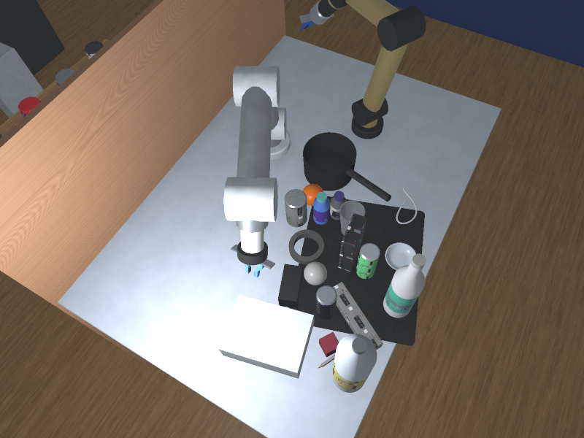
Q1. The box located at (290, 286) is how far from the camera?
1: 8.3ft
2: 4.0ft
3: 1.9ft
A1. 2

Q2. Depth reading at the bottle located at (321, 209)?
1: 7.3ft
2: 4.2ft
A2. 2

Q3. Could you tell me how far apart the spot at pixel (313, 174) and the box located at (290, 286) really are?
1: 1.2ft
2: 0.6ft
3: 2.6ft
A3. 1

